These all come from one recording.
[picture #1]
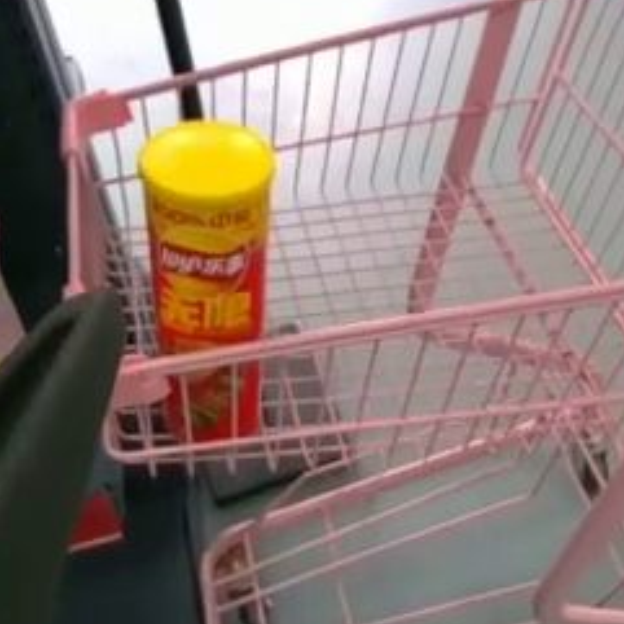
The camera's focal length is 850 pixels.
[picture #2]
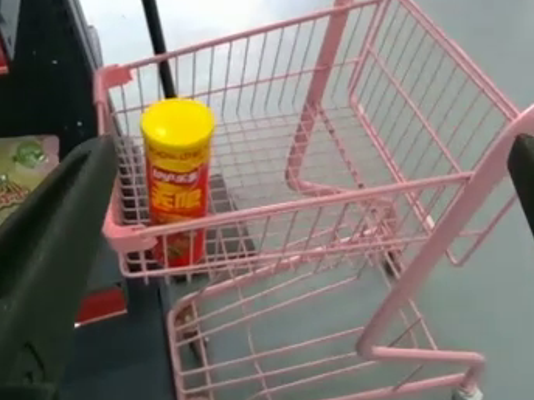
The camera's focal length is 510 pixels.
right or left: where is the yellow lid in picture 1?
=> Left.
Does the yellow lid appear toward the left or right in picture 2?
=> Left.
